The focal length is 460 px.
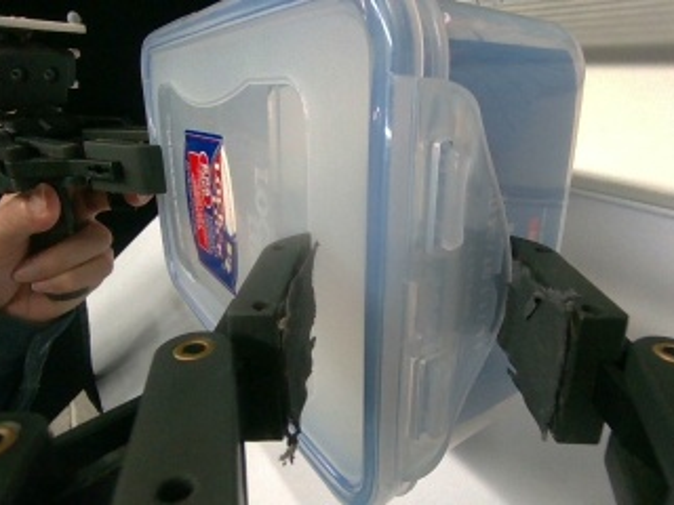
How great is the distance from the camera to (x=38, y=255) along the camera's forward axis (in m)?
0.268

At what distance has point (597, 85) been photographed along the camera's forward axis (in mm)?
244

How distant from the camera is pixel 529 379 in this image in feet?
0.284

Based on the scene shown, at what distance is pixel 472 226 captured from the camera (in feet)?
0.280

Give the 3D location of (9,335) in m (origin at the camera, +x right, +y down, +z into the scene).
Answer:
(-0.209, 0.053, 0.302)

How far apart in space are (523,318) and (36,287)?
28.5 centimetres

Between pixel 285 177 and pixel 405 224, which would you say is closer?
pixel 405 224

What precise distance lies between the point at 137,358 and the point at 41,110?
0.204m

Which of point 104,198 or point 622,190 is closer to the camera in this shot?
point 622,190

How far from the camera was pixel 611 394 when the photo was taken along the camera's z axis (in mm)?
69

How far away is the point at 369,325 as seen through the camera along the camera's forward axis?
0.084 metres

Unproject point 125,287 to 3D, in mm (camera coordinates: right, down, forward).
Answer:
(-217, 36, 481)

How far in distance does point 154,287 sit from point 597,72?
396 mm

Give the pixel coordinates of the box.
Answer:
[335, 135]

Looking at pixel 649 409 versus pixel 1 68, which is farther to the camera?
pixel 1 68

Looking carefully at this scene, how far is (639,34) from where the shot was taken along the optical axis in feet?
0.811

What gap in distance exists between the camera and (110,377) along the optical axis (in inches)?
15.36

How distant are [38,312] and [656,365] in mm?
335
